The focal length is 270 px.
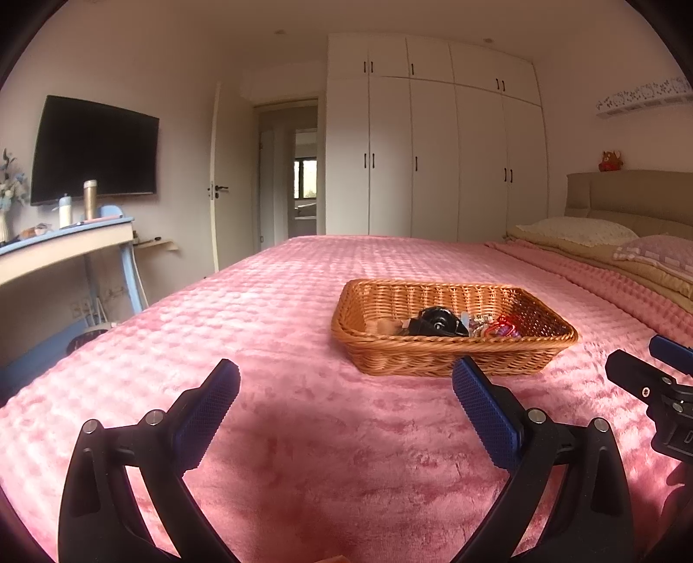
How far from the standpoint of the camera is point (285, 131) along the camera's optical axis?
350.8 cm

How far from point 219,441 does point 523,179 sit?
2669 mm

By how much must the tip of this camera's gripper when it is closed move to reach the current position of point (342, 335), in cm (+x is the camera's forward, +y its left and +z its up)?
(11.4, 0.3, -1.1)

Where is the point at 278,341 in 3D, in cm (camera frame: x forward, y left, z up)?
(33.9, 8.9, -7.2)

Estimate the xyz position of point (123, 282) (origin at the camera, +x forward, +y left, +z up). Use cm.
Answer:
(119.7, 135.0, 2.8)

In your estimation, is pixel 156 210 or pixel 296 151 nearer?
pixel 156 210

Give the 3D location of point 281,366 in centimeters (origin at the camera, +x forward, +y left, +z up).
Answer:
(28.4, 7.3, -8.9)

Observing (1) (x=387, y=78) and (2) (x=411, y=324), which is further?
(1) (x=387, y=78)

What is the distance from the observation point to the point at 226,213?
2277mm

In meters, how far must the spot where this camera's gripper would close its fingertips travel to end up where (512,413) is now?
0.08

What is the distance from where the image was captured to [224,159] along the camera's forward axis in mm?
2085

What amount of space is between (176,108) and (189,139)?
30.0 cm

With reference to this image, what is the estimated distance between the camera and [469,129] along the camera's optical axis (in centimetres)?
184.1

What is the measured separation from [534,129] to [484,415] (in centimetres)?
285.6

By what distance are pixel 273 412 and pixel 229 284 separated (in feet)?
1.43

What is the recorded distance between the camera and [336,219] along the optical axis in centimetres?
216.6

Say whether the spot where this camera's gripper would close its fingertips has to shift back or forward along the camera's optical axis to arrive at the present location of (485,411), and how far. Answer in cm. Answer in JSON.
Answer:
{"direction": "back", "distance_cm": 5.4}

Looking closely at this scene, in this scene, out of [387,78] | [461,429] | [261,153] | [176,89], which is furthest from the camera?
[261,153]

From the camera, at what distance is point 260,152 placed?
3594 mm

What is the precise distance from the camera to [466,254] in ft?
3.38

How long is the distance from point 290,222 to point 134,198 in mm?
2908

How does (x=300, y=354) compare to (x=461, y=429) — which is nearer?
(x=461, y=429)

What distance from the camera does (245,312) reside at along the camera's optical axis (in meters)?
0.43

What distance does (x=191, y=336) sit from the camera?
13.11 inches

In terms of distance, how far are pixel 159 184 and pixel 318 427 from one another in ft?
6.53

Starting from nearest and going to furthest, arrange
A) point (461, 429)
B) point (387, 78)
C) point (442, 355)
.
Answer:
point (461, 429), point (442, 355), point (387, 78)

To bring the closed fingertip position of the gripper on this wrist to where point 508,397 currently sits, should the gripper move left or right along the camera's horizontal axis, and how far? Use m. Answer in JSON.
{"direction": "right", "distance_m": 0.056}
